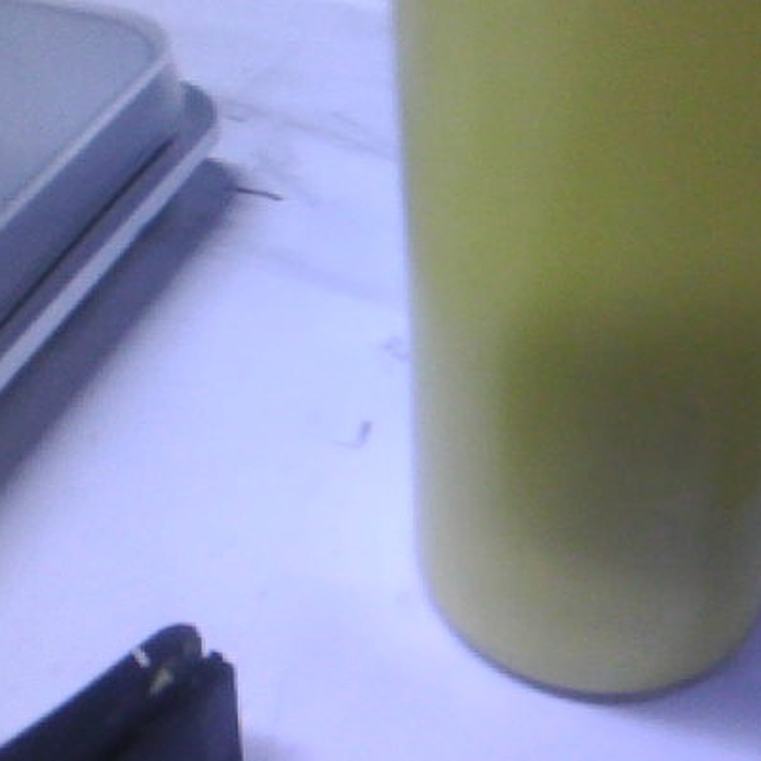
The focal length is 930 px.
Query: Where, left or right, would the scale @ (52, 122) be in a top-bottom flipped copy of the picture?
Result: left
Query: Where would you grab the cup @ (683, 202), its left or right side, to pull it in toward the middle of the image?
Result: left
